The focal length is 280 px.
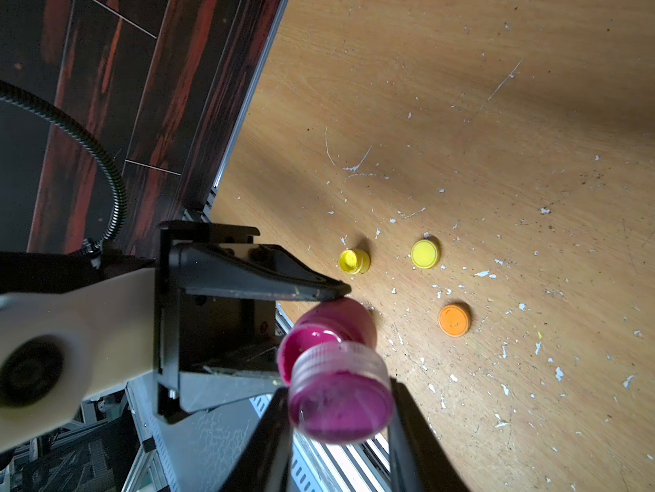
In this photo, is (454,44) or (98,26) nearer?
(454,44)

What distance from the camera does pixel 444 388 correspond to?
0.313 metres

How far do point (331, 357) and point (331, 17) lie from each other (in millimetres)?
535

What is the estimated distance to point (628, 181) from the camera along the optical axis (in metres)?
0.231

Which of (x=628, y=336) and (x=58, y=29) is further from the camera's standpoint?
(x=58, y=29)

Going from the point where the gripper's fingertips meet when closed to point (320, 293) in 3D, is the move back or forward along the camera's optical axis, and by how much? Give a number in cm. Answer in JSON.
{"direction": "forward", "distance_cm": 2.6}

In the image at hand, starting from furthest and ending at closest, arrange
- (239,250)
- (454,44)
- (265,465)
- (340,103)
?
(340,103), (454,44), (239,250), (265,465)

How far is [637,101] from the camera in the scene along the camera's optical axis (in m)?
0.231

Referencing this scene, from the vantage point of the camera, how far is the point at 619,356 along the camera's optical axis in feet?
0.753

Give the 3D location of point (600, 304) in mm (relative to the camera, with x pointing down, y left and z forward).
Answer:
(48, -240, 238)

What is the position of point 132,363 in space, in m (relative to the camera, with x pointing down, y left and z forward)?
(0.054, 0.096, 0.137)

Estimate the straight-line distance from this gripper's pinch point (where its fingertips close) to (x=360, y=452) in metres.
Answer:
0.354

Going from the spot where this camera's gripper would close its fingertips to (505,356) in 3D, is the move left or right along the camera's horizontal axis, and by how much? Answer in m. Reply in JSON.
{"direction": "right", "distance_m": 0.180}

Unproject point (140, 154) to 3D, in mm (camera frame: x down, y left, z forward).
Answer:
(-183, 400, 593)

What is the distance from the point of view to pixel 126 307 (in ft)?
0.442

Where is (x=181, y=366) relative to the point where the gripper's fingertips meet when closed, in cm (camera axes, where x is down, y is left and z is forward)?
(0.7, 7.6, 4.4)

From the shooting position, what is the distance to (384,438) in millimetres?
368

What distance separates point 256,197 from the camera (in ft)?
1.785

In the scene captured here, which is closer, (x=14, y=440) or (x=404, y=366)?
(x=14, y=440)

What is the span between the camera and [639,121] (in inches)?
9.02

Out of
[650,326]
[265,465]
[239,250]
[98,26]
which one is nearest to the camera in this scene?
[265,465]

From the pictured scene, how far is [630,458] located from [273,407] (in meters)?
0.321

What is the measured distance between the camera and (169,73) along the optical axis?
1.813ft

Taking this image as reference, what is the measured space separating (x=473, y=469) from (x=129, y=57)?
776mm

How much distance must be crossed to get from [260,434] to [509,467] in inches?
12.66

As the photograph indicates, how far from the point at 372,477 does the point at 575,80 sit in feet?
1.554

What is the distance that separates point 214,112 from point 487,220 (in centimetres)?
62.1
